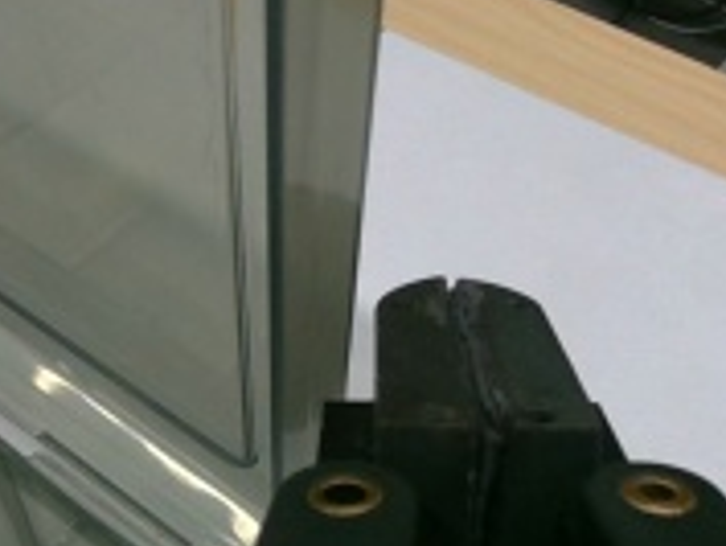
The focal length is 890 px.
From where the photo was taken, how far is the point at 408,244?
233mm

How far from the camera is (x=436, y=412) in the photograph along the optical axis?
0.08 metres

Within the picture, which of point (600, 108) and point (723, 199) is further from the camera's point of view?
point (600, 108)

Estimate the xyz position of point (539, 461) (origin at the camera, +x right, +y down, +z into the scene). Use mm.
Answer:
(15, 16, 76)

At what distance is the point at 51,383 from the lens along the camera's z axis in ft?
0.47

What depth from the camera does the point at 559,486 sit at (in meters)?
0.08

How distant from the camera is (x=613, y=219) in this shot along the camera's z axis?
246 millimetres

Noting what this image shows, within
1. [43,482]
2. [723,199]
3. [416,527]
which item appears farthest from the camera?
[723,199]

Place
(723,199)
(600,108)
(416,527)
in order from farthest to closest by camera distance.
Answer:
(600,108), (723,199), (416,527)

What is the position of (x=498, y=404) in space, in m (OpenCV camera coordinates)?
(0.012, 0.012, 0.080)

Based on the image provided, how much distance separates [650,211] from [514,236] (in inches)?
1.63

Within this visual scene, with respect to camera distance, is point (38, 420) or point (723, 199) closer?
point (38, 420)

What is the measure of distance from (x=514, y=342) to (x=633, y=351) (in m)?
0.13

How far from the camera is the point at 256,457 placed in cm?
11.5

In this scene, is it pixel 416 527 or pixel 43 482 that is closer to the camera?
pixel 416 527

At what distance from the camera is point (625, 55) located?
349 mm

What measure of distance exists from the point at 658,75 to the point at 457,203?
141mm

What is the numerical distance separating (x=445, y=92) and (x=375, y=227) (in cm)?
6.8

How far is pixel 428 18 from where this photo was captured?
1.165 ft

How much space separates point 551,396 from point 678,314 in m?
0.16

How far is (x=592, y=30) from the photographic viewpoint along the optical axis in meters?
0.36

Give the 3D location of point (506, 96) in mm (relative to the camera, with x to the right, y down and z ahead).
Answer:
(46, -56, 283)

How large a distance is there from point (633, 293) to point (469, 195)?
0.173ft
